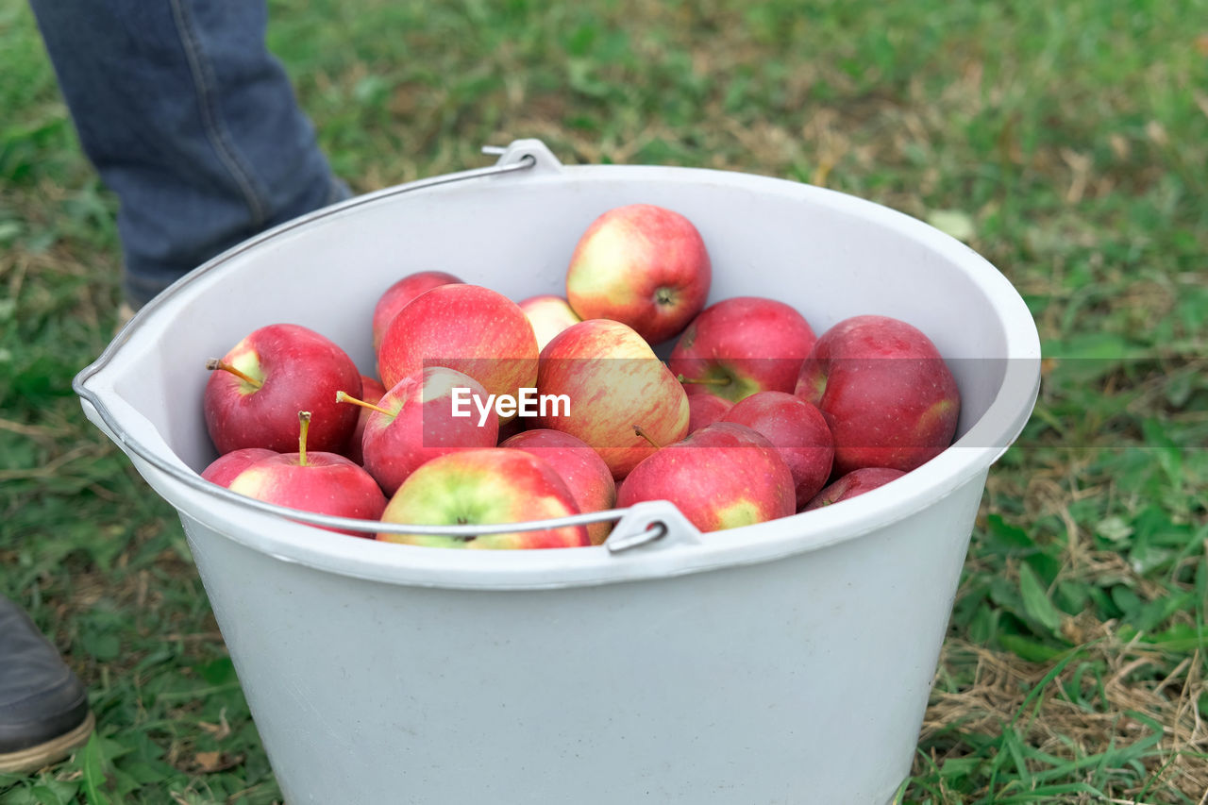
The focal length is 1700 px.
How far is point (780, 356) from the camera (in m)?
0.760
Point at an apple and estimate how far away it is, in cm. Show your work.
Pixel: (483, 500)
Opposite edges: (392, 498), (578, 508)
Span in pixels = sqrt((578 - 392)^2 + (508 - 498)^2) = 186 px
True span: about 6.4 cm
Distance = focal length * true span / span in pixels = 1700 * 6.4 / 186 = 58.5 cm
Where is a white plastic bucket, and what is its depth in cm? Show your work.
Pixel: (582, 619)
Opposite edges: (147, 481), (966, 532)
Span in pixels = sqrt((966 - 147)^2 + (532 - 481)^2) = 821 px
True span: about 27.8 cm
Distance = focal length * true span / span in pixels = 1700 * 27.8 / 821 = 57.6 cm
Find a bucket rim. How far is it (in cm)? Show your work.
Pixel: (630, 525)
Opposite edges: (138, 467), (1036, 394)
Span in pixels = sqrt((1036 - 138)^2 + (467 - 394)^2) = 901 px
True span: about 28.9 cm
Distance = focal length * true span / span in pixels = 1700 * 28.9 / 901 = 54.5 cm
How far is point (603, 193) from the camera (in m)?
0.803
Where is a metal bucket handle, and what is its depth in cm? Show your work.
Pixel: (627, 521)
Opposite edges: (115, 337), (699, 536)
Span in pixels = sqrt((699 - 115)^2 + (536 - 337)^2) = 617 px
True span: about 19.1 cm
Distance = focal length * true span / span in pixels = 1700 * 19.1 / 617 = 52.6 cm
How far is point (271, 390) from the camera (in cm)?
68.9
